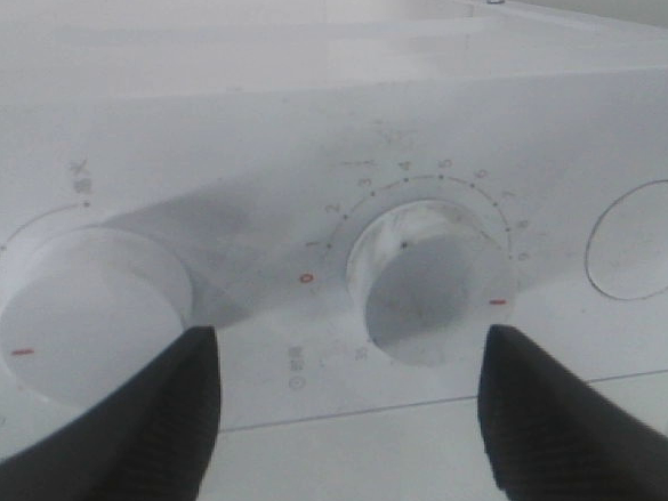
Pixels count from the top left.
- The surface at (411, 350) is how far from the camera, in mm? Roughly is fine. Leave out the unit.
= 136
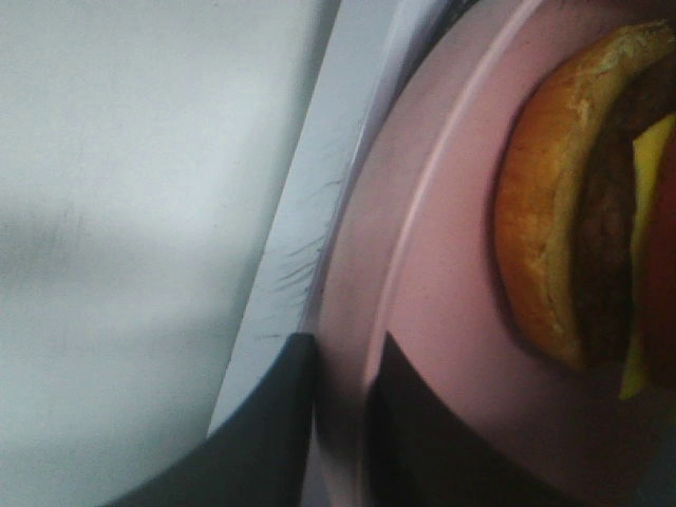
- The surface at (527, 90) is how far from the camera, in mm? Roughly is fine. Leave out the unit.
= 161
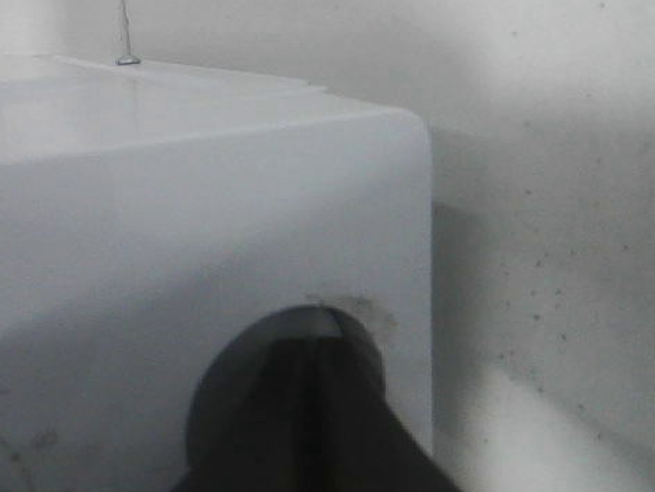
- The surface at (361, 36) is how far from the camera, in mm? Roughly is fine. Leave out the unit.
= 154
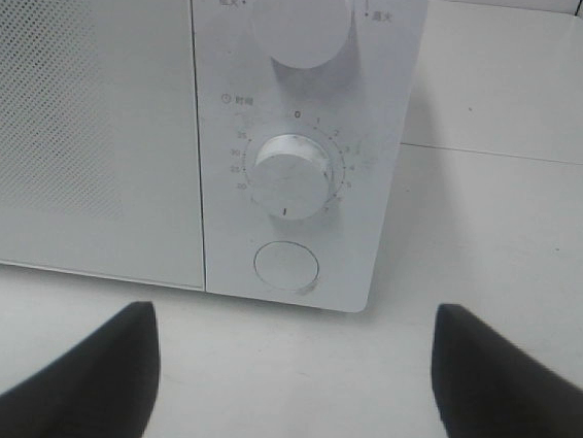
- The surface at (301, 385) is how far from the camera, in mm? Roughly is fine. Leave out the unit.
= 277
